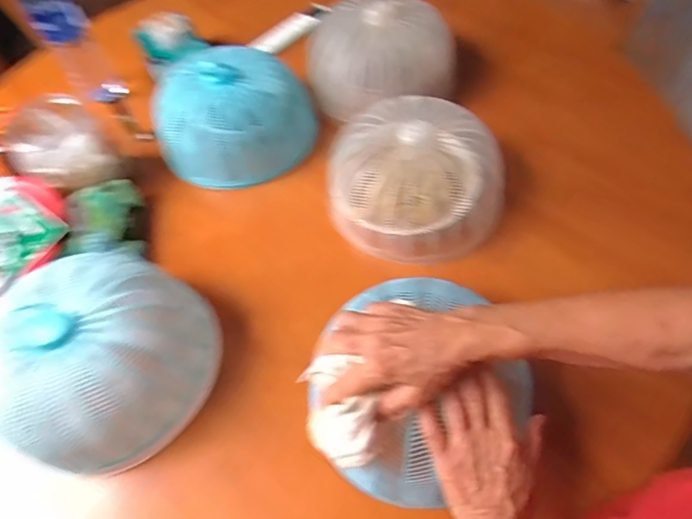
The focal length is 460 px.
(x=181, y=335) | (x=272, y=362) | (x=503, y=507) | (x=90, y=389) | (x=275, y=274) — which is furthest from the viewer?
(x=275, y=274)

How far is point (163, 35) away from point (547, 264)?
72.5 centimetres

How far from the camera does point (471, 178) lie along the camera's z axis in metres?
0.55

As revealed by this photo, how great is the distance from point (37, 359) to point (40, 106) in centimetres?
37.5

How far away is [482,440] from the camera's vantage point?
39.5 centimetres

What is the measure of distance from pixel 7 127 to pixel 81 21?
223 millimetres

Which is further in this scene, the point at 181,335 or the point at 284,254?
the point at 284,254

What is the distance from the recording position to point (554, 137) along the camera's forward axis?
688mm

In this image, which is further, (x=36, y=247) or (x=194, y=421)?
(x=36, y=247)

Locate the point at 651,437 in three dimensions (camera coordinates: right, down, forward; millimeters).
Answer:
(322, 187, 467)

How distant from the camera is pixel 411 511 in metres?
0.47

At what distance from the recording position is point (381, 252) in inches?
24.36

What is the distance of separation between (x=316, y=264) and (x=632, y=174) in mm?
484

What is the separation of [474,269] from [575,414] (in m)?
0.20

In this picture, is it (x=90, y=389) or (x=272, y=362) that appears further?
(x=272, y=362)

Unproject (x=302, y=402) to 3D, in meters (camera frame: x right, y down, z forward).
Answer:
(-0.049, 0.165, 0.547)

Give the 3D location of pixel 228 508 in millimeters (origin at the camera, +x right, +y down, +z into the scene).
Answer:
(-120, 259, 495)

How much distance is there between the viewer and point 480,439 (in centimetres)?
39.5

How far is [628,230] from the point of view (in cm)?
60.3

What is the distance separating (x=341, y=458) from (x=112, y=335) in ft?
0.86

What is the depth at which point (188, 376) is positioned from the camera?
1.692 feet

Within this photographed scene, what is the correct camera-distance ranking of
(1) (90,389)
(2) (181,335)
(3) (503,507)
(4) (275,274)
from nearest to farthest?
(3) (503,507) < (1) (90,389) < (2) (181,335) < (4) (275,274)

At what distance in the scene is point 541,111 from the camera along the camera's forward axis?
2.332 feet
